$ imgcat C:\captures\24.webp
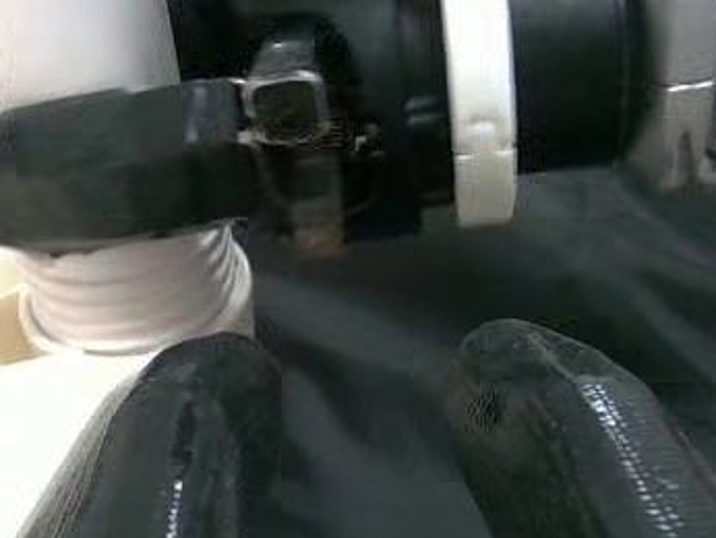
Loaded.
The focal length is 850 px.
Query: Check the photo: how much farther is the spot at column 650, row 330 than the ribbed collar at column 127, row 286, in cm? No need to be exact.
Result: Around 9cm deeper.
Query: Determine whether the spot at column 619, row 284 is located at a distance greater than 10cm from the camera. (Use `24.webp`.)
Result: yes
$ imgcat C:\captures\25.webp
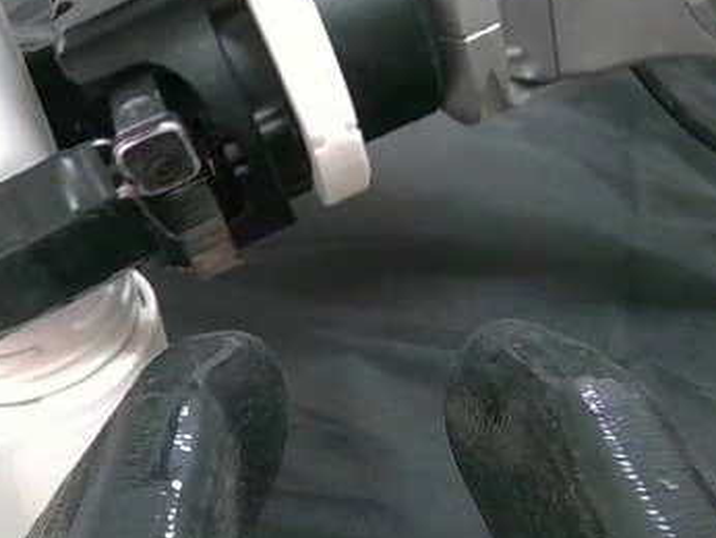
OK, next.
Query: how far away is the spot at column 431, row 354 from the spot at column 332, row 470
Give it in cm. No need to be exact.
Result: It comes to 5cm.
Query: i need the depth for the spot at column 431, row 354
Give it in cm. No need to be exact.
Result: It's about 23cm away.
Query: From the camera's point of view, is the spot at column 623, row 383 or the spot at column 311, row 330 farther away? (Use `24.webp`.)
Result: Farther: the spot at column 311, row 330
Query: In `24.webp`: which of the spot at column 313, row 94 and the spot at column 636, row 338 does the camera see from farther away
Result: I'd go with the spot at column 636, row 338.
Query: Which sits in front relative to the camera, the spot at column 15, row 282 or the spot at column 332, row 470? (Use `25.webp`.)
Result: The spot at column 15, row 282, by the look of it.
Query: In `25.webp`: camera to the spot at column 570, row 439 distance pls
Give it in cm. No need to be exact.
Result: I'd say 7cm.
